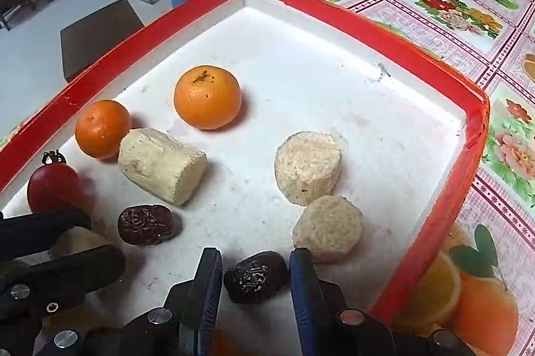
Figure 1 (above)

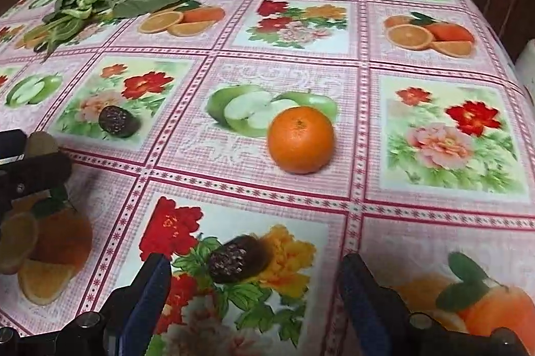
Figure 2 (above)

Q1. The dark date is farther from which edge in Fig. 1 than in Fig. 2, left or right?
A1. right

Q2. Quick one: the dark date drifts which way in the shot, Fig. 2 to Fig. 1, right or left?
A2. left

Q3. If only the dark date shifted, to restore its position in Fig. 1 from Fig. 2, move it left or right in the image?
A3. left

